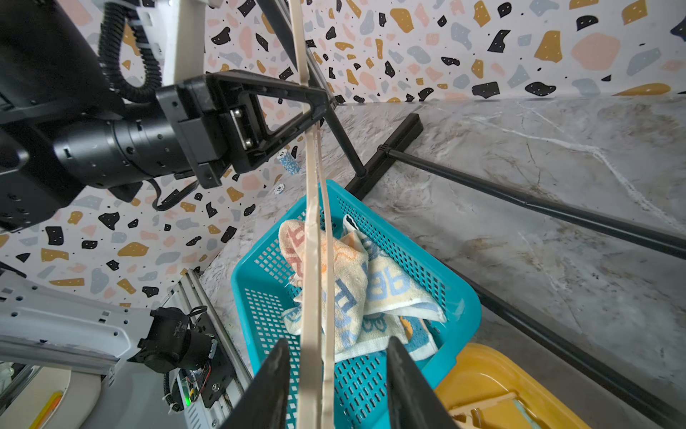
the teal basket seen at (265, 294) forward separation from the jaw tips along the tool axis - 29.1 centimeters
sideways alignment to the teal basket - 14.5 centimeters left
